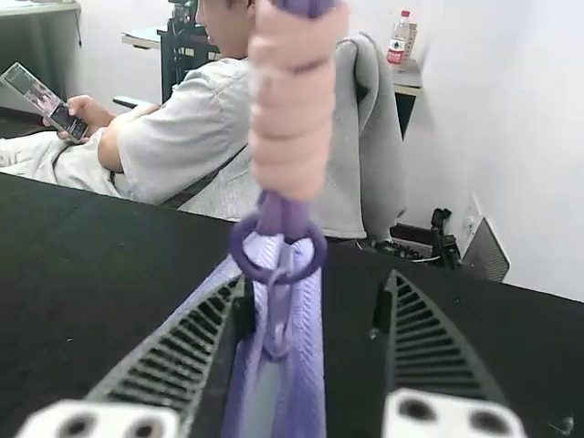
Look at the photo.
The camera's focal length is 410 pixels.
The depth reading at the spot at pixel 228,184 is sixty-two centimetres.
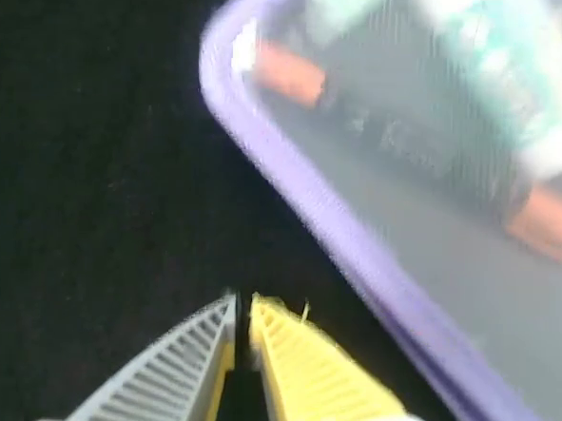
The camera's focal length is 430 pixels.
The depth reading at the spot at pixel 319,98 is fifteen centimetres.
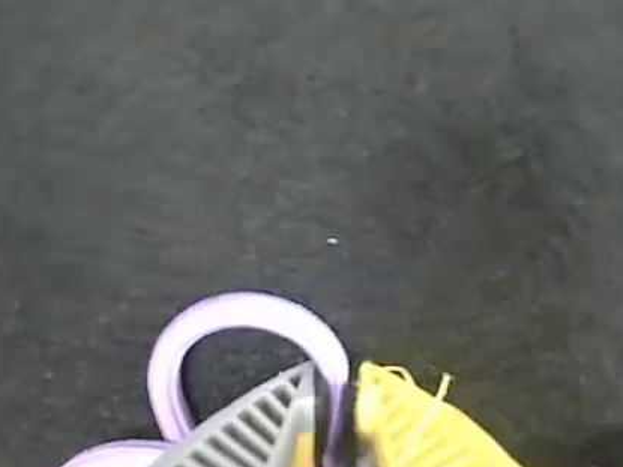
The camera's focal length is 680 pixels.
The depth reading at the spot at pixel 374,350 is thirteen centimetres.
